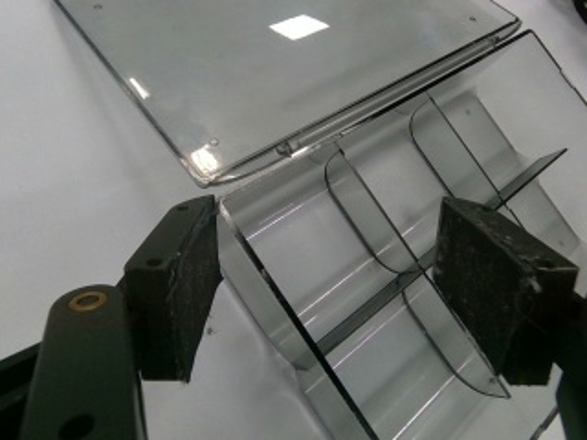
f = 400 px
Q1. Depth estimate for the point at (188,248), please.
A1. ~78 mm.

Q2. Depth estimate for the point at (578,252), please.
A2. ~220 mm.

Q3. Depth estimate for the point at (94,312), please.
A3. ~64 mm.

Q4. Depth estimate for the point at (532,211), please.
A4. ~220 mm.

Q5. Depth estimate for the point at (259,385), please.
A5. ~150 mm.

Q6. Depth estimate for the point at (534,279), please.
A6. ~68 mm.

